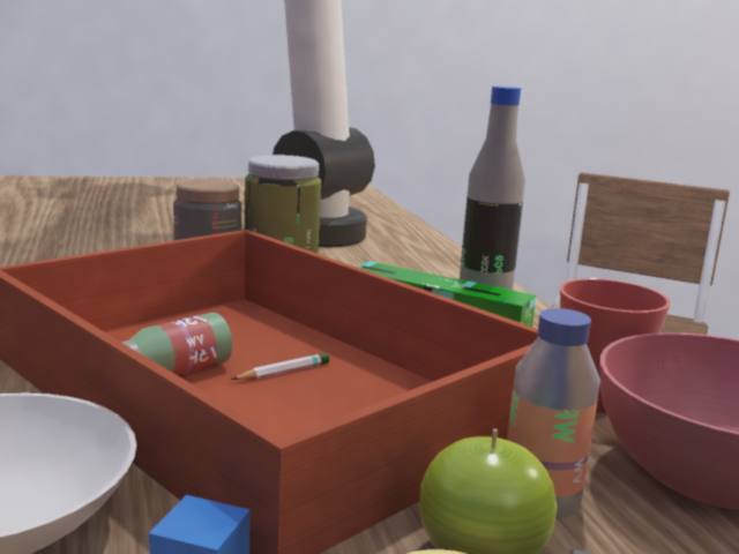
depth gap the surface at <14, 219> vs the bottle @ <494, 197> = 28.5 cm
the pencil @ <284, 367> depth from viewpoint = 67.2 cm
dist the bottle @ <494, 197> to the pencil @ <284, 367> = 30.6 cm
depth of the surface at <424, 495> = 43.8 cm
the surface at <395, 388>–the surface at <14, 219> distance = 71.4 cm
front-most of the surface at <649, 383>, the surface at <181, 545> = the surface at <181, 545>
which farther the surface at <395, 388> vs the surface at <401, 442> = the surface at <395, 388>
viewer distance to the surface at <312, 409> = 61.5 cm
